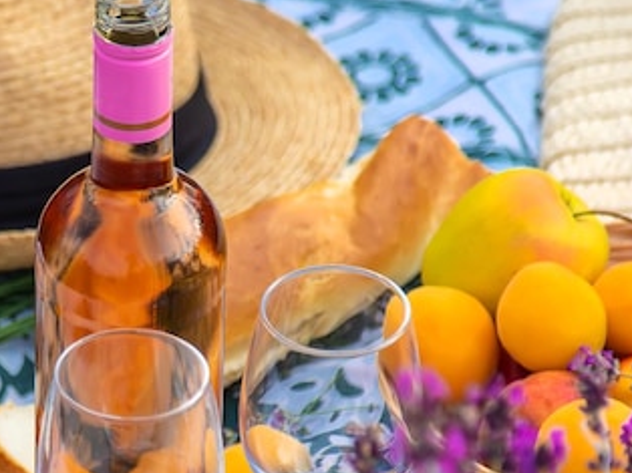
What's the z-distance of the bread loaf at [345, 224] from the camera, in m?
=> I'd estimate 1.331 metres.
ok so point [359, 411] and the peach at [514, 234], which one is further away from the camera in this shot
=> The peach at [514, 234] is deeper.
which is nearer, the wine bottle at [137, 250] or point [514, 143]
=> It's the wine bottle at [137, 250].
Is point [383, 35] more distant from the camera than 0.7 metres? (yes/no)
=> Yes.
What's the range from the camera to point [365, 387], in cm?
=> That's 108.1 centimetres.
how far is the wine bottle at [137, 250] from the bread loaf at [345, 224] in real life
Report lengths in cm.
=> ~23.9 centimetres
